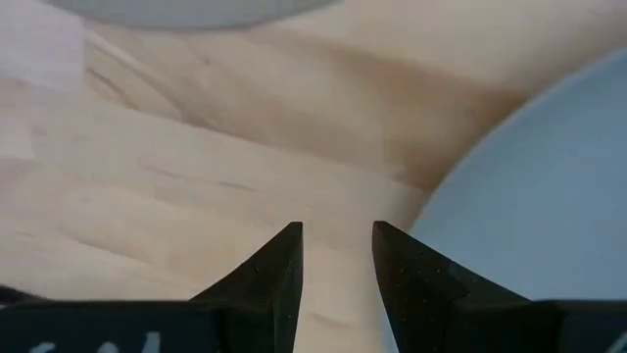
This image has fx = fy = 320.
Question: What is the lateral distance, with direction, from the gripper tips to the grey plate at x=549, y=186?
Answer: right by 0.089 m

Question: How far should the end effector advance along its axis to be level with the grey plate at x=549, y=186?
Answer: 0.028 m

